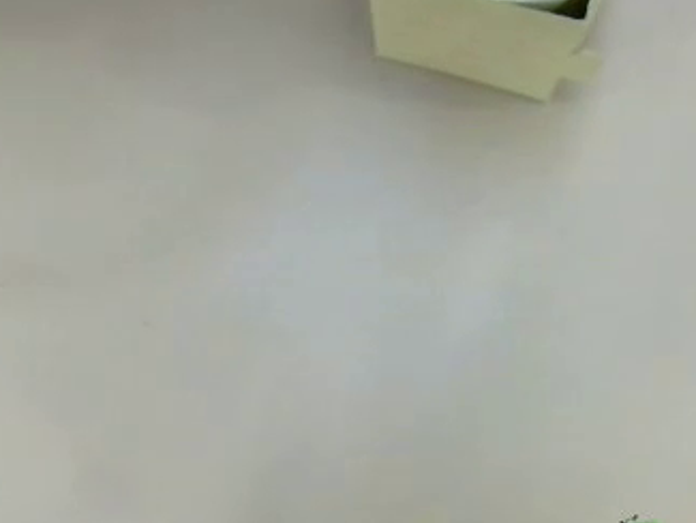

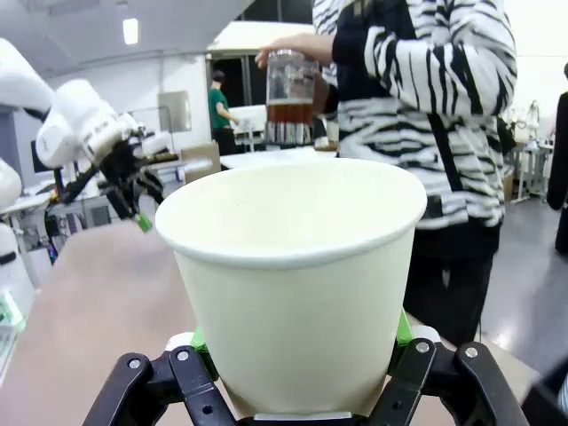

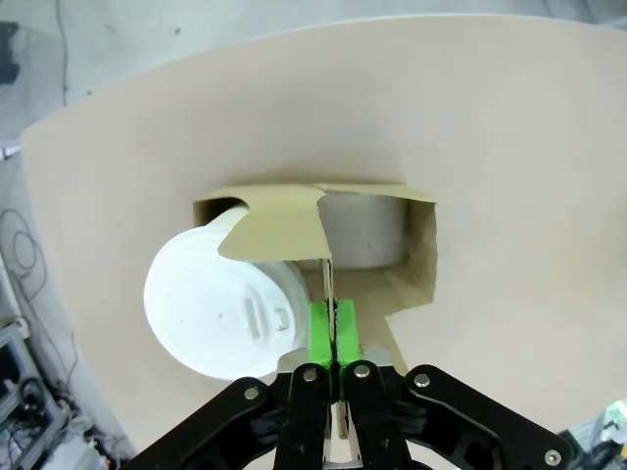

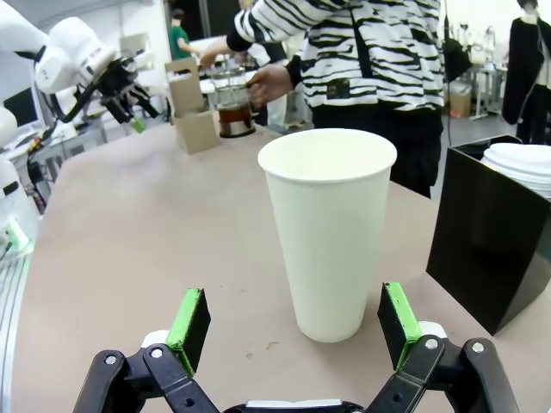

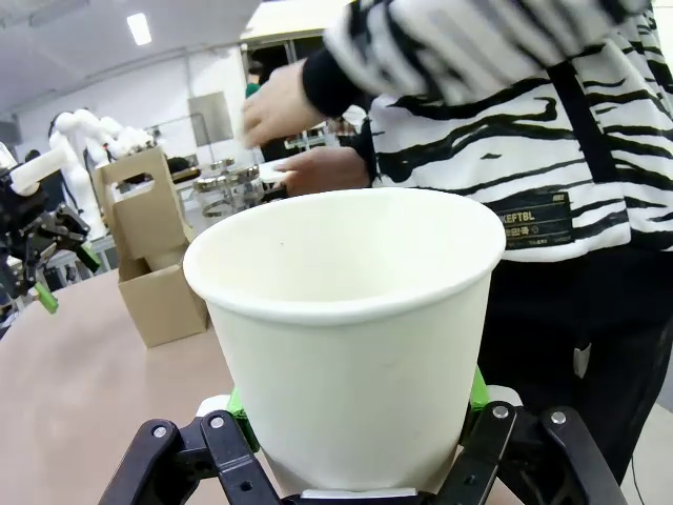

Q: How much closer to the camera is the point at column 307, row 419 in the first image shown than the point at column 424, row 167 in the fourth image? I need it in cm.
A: 26.9 cm.
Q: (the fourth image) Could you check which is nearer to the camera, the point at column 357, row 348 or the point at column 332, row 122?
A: The point at column 357, row 348.
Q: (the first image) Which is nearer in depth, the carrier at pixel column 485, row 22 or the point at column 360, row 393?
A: The carrier at pixel column 485, row 22.
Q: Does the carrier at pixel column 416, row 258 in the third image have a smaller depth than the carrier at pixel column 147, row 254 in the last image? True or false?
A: True.
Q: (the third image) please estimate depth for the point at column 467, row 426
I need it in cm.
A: ~8.7 cm.
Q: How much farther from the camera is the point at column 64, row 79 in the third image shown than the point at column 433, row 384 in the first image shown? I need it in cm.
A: 73.8 cm.
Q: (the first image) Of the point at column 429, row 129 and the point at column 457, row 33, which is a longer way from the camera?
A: The point at column 429, row 129.
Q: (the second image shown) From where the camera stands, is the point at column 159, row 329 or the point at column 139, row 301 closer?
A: The point at column 159, row 329.
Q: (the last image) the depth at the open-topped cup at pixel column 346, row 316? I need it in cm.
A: ~7.0 cm.
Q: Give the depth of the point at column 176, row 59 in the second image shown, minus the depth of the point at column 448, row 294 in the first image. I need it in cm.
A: 529.8 cm.
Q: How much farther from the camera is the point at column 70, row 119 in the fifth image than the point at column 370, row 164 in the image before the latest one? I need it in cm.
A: 140.0 cm.
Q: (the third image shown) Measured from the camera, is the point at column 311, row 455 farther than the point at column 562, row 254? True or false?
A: False.
